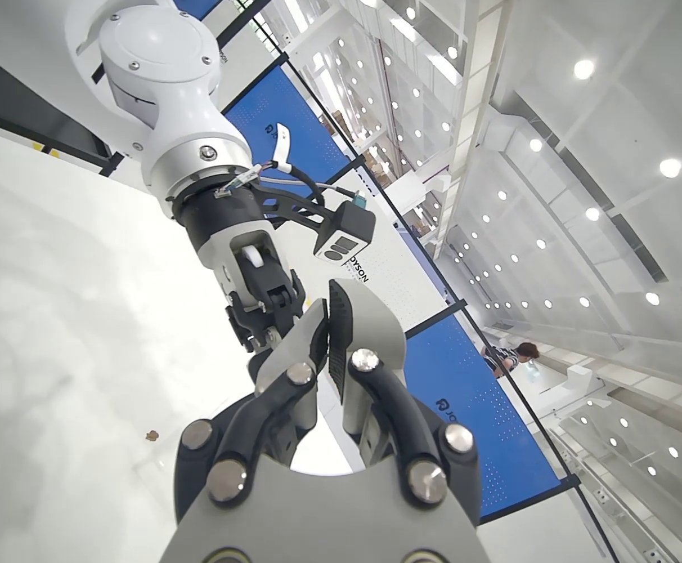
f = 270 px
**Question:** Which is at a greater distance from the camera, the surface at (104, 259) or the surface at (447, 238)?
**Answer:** surface at (447, 238)

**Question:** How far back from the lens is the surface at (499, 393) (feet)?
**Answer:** 4.3

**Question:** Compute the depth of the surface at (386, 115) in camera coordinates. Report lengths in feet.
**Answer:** 16.1

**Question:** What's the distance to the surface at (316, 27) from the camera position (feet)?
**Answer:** 11.7

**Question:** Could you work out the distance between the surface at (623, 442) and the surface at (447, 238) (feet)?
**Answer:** 13.6

